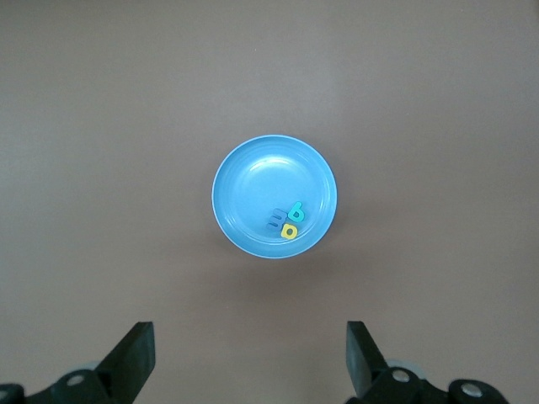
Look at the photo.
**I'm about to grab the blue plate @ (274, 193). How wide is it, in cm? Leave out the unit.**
19.5

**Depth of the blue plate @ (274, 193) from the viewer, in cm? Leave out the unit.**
53.4

